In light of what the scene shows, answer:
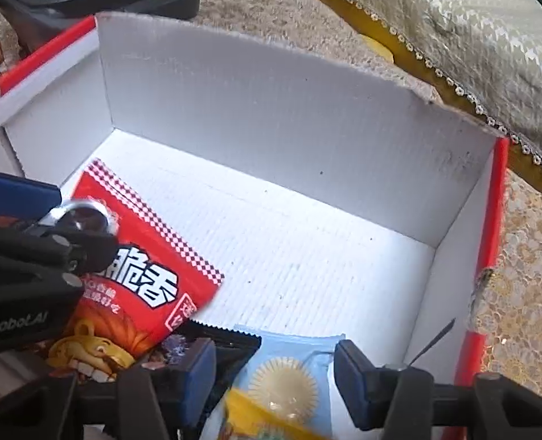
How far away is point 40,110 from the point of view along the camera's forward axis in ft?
0.798

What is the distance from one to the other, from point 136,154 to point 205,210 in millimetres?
81

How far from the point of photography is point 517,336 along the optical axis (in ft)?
0.812

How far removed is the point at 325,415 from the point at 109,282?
0.124 meters

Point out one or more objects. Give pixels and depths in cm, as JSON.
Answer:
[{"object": "pale blue packet", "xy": [296, 375], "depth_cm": 20.0}, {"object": "red packet", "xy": [148, 272], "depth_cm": 20.5}]

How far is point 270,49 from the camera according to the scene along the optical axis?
23.1cm

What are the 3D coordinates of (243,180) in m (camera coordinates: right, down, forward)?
(-0.020, -0.029, 0.307)

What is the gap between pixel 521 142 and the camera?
0.779 meters

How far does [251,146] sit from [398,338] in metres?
0.159

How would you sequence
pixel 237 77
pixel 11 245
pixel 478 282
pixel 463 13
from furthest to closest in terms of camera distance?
pixel 463 13, pixel 237 77, pixel 478 282, pixel 11 245

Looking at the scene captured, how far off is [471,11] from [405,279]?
32.55 inches

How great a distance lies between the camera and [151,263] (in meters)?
0.208

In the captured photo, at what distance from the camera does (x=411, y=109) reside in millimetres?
218

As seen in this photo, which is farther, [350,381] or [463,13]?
[463,13]

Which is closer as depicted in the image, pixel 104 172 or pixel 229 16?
pixel 104 172

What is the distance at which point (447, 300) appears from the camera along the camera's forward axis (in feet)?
0.623

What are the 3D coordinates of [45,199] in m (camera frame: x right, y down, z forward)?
(-0.104, -0.011, 0.176)

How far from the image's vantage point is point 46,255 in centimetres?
11.6
